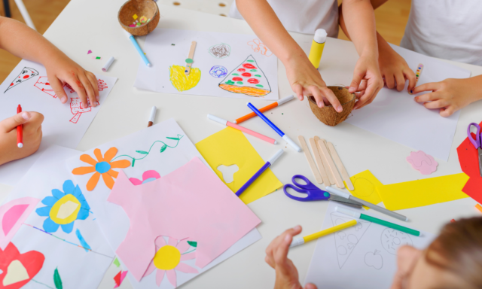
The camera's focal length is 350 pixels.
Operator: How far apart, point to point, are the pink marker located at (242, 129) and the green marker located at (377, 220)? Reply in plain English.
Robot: Somewhere around 26.8 cm.
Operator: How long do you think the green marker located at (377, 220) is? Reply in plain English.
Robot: I'd guess 13.6 cm.
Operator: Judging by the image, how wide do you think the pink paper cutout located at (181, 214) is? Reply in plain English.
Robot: It measures about 18.1 cm.
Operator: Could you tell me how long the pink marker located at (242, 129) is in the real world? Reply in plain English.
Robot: It's 13.5 cm long.
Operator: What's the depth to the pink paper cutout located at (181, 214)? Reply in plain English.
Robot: I'd estimate 52.1 cm.
